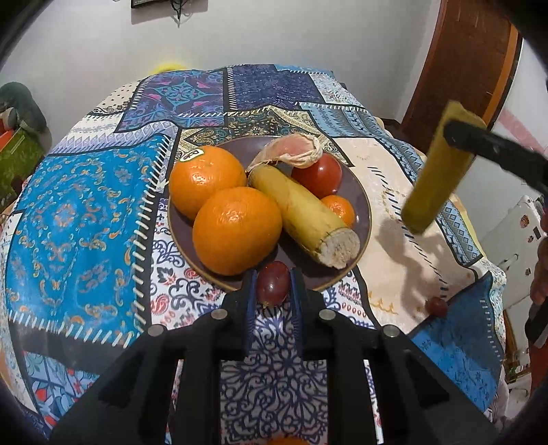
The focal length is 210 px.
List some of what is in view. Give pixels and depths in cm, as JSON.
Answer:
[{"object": "dark red grape", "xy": [273, 283], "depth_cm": 12.3}, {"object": "tomato", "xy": [320, 175], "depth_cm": 18.1}, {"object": "dark plate", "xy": [364, 195], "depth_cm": 20.6}, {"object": "cut yellow-green stalk", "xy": [301, 219], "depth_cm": 14.1}]

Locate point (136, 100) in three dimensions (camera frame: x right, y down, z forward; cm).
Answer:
(-26.8, -23.3, 29.4)

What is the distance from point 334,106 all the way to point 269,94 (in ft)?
0.473

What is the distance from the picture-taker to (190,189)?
149 millimetres

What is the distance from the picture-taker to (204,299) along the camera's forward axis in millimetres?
141

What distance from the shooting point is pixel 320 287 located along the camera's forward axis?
149 millimetres

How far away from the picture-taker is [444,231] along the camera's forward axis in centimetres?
22.5

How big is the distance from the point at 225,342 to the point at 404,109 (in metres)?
2.380

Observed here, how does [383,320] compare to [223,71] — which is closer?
[383,320]

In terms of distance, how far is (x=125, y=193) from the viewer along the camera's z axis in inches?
7.63

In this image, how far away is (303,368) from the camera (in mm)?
121

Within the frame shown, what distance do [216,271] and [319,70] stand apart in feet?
1.954

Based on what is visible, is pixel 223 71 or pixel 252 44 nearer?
pixel 223 71

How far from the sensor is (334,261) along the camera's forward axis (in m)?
0.138

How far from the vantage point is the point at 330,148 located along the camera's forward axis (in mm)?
297

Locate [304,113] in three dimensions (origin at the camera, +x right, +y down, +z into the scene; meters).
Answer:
(0.058, -0.207, 0.367)

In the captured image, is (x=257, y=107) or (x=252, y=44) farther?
(x=252, y=44)

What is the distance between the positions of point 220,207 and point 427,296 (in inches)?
8.33
